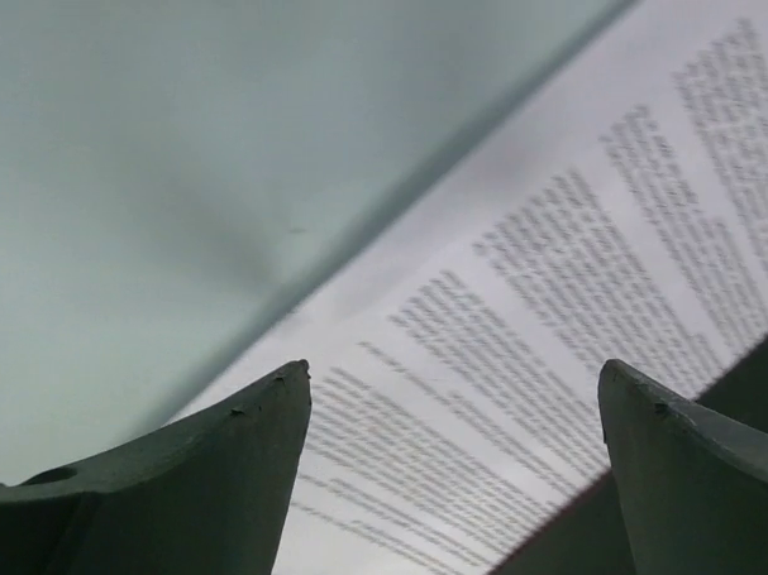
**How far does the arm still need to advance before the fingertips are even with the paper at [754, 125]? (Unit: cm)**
About 7.3 cm, forward only.

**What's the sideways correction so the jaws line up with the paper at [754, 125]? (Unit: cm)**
Something like 9.6 cm right.

